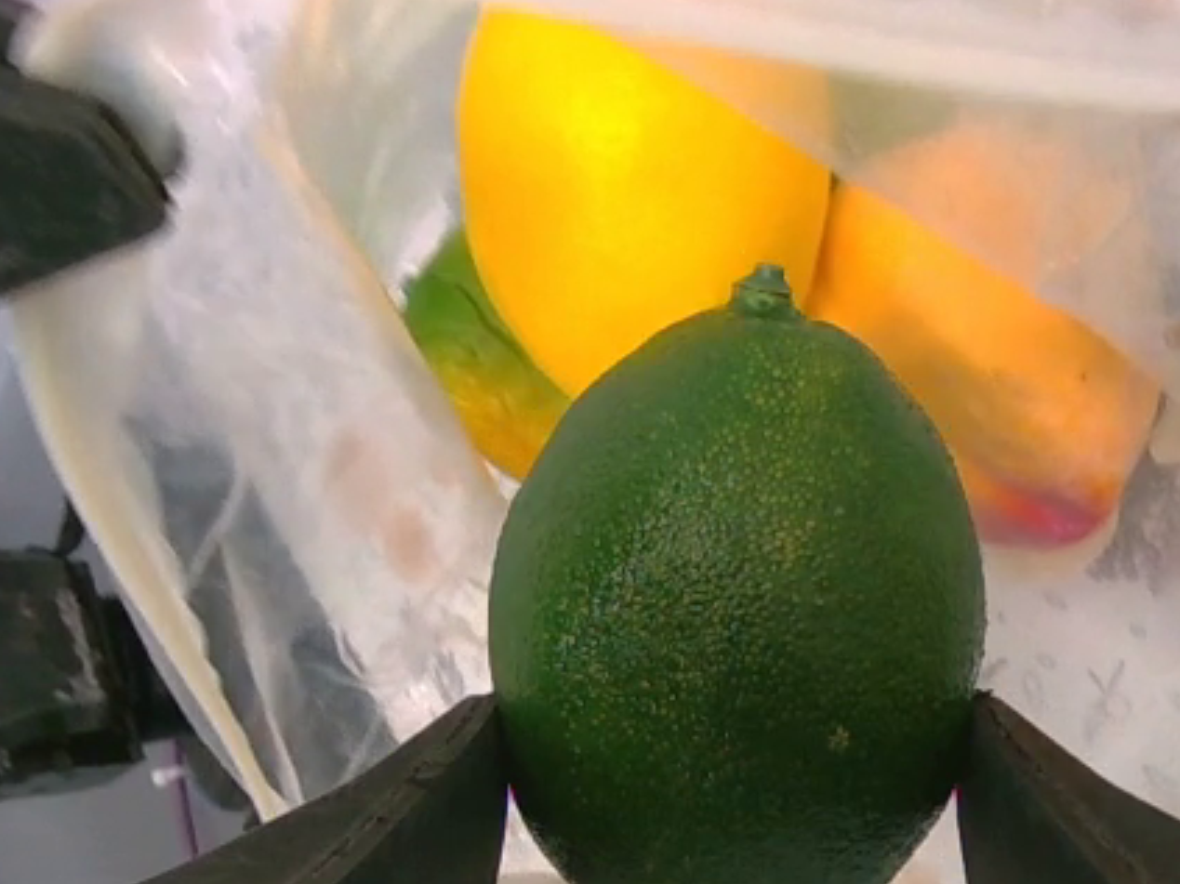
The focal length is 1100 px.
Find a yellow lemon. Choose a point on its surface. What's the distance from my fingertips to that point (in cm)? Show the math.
Where the fingertips would meet: pixel (735, 719), depth ≈ 14.9 cm
Yellow lemon: pixel (623, 196), depth ≈ 17.2 cm
Ahead = object depth - fingertip depth = 17.2 - 14.9 = 2.3 cm
Right of the fingertips ≈ -1.8 cm
Down from the fingertips ≈ -7.9 cm
Straight-line distance = sqrt(ahead^2 + right^2 + down^2) = sqrt(2.3^2 + (-1.8)^2 + (-7.9)^2) = 8.4 cm
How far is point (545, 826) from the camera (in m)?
0.134
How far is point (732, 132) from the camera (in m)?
0.172
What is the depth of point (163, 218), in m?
0.103
